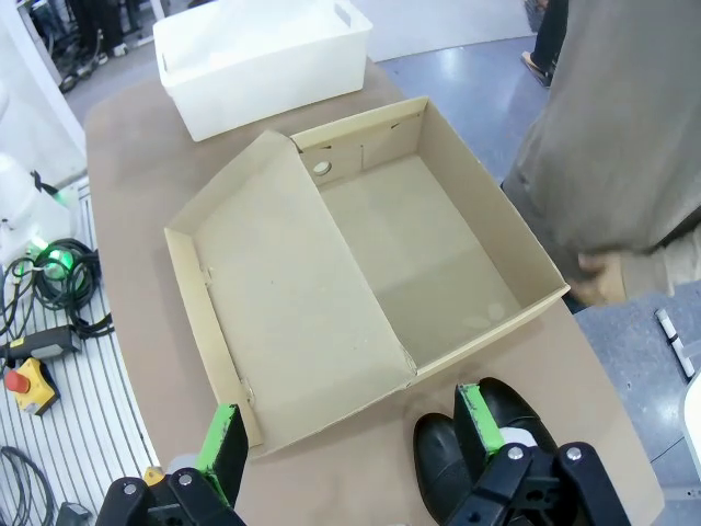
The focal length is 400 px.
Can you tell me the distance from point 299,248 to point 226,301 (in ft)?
0.442

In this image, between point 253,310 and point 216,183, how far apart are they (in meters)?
0.179

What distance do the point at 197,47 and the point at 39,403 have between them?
746mm

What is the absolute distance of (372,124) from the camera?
52.7cm

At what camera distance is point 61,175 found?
152.6cm

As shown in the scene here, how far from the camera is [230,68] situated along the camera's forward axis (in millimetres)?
533

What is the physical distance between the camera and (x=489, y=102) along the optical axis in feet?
6.897

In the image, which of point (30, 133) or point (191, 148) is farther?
point (30, 133)

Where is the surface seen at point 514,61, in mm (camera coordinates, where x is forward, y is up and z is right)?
(2310, 1451, 1140)

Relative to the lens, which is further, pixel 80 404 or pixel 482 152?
pixel 482 152

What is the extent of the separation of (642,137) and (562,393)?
14.11 inches

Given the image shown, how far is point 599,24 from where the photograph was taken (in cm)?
36.9

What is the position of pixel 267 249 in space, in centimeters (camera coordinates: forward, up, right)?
(47.5, 2.8, -9.8)

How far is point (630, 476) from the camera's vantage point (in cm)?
41.9

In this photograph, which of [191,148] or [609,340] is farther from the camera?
[609,340]

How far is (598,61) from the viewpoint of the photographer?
0.400m

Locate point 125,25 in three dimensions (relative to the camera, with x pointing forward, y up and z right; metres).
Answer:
(2.583, 2.141, -1.937)

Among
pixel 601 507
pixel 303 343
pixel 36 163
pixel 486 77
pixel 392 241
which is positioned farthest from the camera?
pixel 486 77

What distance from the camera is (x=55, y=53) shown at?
2.618 meters

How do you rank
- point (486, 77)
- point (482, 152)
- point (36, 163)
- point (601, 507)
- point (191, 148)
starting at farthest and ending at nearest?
1. point (486, 77)
2. point (482, 152)
3. point (36, 163)
4. point (191, 148)
5. point (601, 507)

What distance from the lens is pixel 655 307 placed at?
1452mm

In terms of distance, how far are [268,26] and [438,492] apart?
0.847 metres

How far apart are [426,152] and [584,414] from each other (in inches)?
18.08
